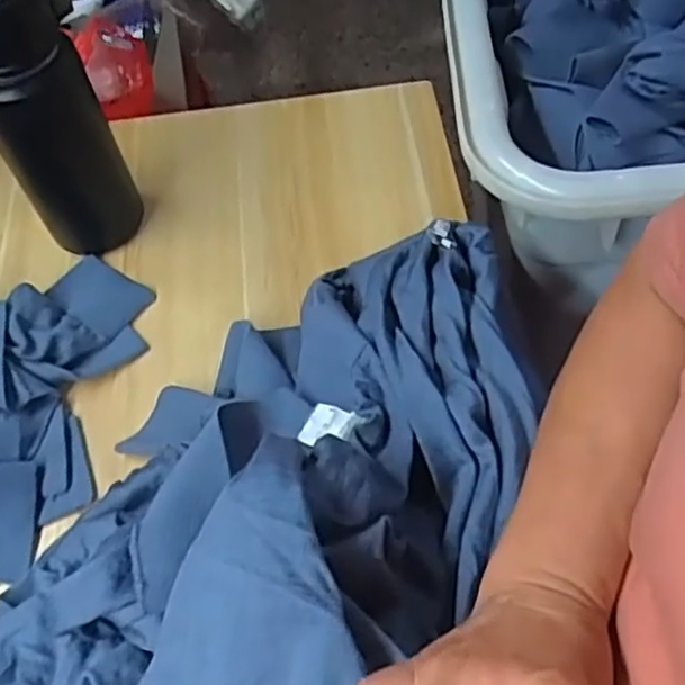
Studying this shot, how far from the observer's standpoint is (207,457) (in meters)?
0.46

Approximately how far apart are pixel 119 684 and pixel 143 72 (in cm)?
67.4

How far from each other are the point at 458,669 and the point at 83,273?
0.48 metres

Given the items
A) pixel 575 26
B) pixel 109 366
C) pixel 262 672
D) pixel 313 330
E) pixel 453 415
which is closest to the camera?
pixel 262 672

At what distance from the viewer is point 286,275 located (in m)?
0.65

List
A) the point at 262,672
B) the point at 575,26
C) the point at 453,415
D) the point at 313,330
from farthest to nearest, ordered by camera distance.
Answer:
the point at 575,26, the point at 313,330, the point at 453,415, the point at 262,672

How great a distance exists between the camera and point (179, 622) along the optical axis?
38.6 centimetres

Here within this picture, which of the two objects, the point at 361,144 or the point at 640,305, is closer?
the point at 640,305

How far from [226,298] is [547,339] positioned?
352 millimetres

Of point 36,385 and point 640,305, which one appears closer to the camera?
point 640,305

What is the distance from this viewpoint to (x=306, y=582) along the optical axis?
359 millimetres

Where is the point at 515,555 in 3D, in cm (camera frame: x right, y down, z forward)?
(7.7, 9.3, 34.7)

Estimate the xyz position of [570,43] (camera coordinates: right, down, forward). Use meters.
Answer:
(0.205, -0.269, 0.657)

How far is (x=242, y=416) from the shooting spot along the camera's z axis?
0.50 metres

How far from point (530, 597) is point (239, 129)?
529mm

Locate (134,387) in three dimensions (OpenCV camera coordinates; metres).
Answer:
(-0.160, 0.032, 0.603)

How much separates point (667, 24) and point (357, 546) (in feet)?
1.77

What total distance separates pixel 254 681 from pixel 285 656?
0.053ft

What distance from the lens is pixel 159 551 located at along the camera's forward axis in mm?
428

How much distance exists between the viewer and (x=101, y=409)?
595 mm

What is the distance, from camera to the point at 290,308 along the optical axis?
0.63 metres

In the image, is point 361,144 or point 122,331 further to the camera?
point 361,144

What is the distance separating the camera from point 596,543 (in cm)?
33.8
